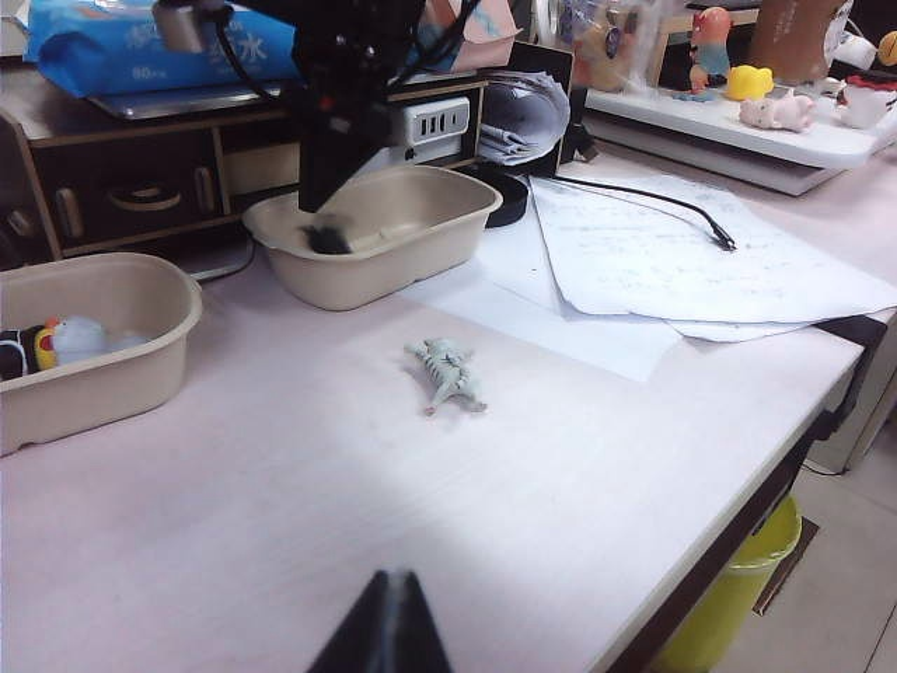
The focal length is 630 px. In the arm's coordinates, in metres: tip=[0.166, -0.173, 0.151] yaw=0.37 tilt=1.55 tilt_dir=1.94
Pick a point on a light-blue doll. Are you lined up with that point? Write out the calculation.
Light-blue doll: at (79, 337)
Where the gripper would land if it went straight down: below the image
Error right in the image ~ -0.179 m
Error up in the image ~ 0.213 m
Image right, in the arm's axes = (cos(yaw), sin(yaw)) = (cos(0.37), sin(0.37)) = (0.932, 0.362)
Image up, in the arm's axes = (-sin(yaw), cos(yaw)) = (-0.362, 0.932)
Move = error right * image right + error up * image up = -0.179 * (0.932, 0.362) + 0.213 * (-0.362, 0.932) = (-0.244, 0.134) m
Target = tip + move = (0.166, -0.173) + (-0.244, 0.134) = (-0.078, -0.039) m
Distance to move = sqrt((-0.244)**2 + 0.134**2) = 0.278 m
Lined up (within 0.02 m)? 0.278 >= 0.02, so no
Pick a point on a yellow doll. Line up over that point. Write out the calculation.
Yellow doll: at (46, 342)
Where the gripper would land if it went straight down: below the image
Error right in the image ~ -0.192 m
Error up in the image ~ 0.207 m
Image right, in the arm's axes = (cos(yaw), sin(yaw)) = (cos(0.37), sin(0.37)) = (0.932, 0.362)
Image up, in the arm's axes = (-sin(yaw), cos(yaw)) = (-0.362, 0.932)
Move = error right * image right + error up * image up = -0.192 * (0.932, 0.362) + 0.207 * (-0.362, 0.932) = (-0.254, 0.123) m
Target = tip + move = (0.166, -0.173) + (-0.254, 0.123) = (-0.088, -0.050) m
Distance to move = sqrt((-0.254)**2 + 0.123**2) = 0.282 m
Lined up before moving (within 0.02 m)? 0.282 >= 0.02, so no
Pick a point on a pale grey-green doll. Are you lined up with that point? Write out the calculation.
Pale grey-green doll: at (446, 372)
Where the gripper would land if it went straight down: below the image
Error right in the image ~ 0.005 m
Error up in the image ~ 0.232 m
Image right, in the arm's axes = (cos(yaw), sin(yaw)) = (cos(0.37), sin(0.37)) = (0.932, 0.362)
Image up, in the arm's axes = (-sin(yaw), cos(yaw)) = (-0.362, 0.932)
Move = error right * image right + error up * image up = 0.005 * (0.932, 0.362) + 0.232 * (-0.362, 0.932) = (-0.079, 0.218) m
Target = tip + move = (0.166, -0.173) + (-0.079, 0.218) = (0.087, 0.045) m
Distance to move = sqrt((-0.079)**2 + 0.218**2) = 0.232 m
Lined up (within 0.02 m)? 0.232 >= 0.02, so no
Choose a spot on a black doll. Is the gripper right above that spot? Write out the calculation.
Black doll: at (330, 237)
Where the gripper would land if it went straight down: below the image
Error right in the image ~ -0.088 m
Error up in the image ~ 0.397 m
Image right, in the arm's axes = (cos(yaw), sin(yaw)) = (cos(0.37), sin(0.37)) = (0.932, 0.362)
Image up, in the arm's axes = (-sin(yaw), cos(yaw)) = (-0.362, 0.932)
Move = error right * image right + error up * image up = -0.088 * (0.932, 0.362) + 0.397 * (-0.362, 0.932) = (-0.226, 0.338) m
Target = tip + move = (0.166, -0.173) + (-0.226, 0.338) = (-0.060, 0.165) m
Distance to move = sqrt((-0.226)**2 + 0.338**2) = 0.407 m
Lined up (within 0.02 m)? 0.407 >= 0.02, so no
